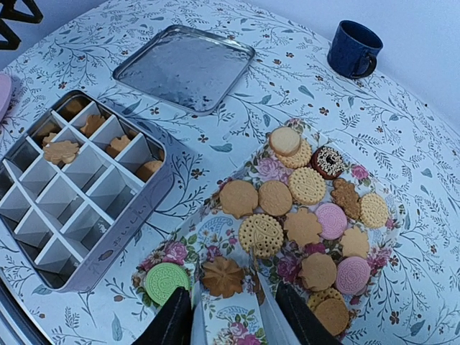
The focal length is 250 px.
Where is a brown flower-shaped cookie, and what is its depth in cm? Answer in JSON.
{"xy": [223, 277], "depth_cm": 22.7}
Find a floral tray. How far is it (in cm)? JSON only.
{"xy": [231, 318], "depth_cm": 21.3}
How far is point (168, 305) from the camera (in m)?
0.076
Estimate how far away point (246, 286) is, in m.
0.229
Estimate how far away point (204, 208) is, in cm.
25.6
